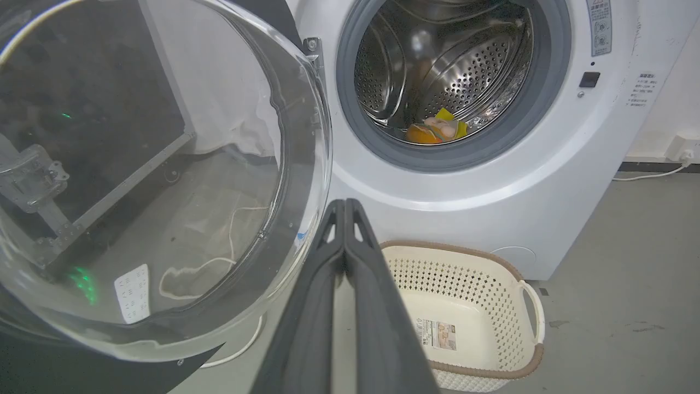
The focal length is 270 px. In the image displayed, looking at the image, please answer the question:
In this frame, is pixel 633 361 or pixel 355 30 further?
pixel 633 361

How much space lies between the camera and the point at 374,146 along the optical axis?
19.41 inches

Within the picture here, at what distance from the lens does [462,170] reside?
49.8 cm

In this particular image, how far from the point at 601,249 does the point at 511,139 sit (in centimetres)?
56.4

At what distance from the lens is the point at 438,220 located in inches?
21.78

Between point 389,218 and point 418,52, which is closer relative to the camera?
point 389,218

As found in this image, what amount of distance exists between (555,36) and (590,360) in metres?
0.61

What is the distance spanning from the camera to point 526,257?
581mm

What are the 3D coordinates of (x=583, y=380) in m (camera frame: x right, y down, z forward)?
(0.446, 0.364, 0.478)

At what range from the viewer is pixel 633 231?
2.473 feet

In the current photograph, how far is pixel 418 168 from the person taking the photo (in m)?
0.51

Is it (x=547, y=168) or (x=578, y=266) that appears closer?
(x=547, y=168)

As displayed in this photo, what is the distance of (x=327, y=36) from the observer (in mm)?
397

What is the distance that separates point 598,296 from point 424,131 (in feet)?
1.89

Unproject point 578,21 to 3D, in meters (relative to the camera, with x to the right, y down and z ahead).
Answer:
(0.309, -0.227, 0.340)

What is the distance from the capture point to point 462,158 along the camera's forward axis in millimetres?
483

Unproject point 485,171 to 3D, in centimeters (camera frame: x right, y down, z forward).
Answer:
(25.1, -3.5, 49.1)

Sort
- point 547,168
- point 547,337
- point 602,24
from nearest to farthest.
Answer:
point 602,24 < point 547,168 < point 547,337

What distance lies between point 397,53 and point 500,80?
277 mm

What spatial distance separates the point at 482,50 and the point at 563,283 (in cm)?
62.4

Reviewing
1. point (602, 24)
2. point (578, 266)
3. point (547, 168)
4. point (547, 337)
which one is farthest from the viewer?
point (578, 266)

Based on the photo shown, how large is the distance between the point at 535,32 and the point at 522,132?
0.15 meters

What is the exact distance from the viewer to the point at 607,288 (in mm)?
622
